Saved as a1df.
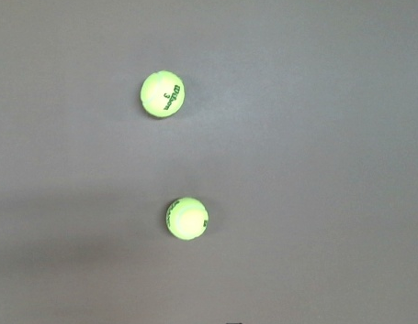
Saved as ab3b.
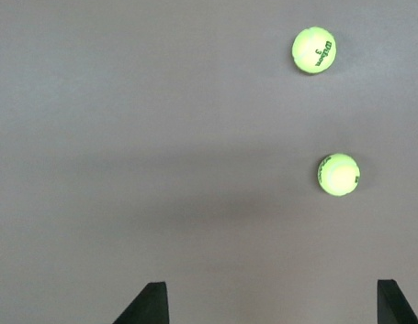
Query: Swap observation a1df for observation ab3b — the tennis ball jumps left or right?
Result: right
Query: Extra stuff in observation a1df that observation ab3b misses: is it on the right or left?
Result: right
